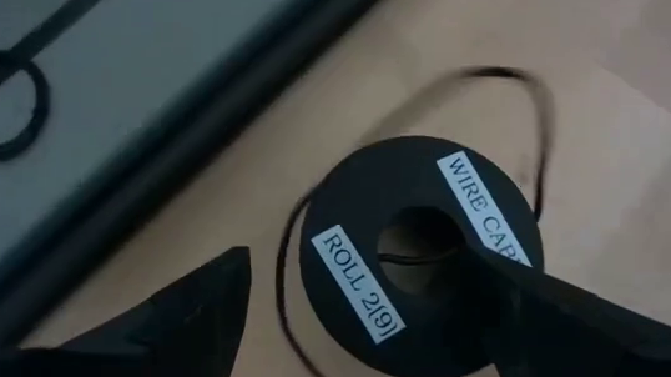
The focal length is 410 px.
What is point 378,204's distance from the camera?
0.108 m

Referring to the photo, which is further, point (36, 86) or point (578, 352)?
point (36, 86)

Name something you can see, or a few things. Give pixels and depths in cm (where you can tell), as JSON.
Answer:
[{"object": "cord", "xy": [498, 73]}, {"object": "spool", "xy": [422, 255], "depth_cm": 12.3}]

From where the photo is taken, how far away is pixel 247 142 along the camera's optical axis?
151mm

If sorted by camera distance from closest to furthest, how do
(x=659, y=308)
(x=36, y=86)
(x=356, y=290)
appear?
(x=356, y=290)
(x=659, y=308)
(x=36, y=86)

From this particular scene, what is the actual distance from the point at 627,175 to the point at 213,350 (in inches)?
5.84

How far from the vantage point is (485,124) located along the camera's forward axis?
0.151m

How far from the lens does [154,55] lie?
163 millimetres

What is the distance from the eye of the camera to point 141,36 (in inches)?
6.51

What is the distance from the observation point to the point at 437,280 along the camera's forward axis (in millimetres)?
113

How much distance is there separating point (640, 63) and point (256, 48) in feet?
0.478

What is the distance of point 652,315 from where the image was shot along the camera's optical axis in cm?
13.2

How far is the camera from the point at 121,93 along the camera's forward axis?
0.159 m

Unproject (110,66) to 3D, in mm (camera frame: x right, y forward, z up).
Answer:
(-92, 162, 50)

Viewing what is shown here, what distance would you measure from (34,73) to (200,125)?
82 millimetres

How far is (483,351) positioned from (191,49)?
0.149m

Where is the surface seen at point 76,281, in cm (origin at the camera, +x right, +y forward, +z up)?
(-9.1, 13.7, -3.3)

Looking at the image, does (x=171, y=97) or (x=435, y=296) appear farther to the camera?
(x=171, y=97)
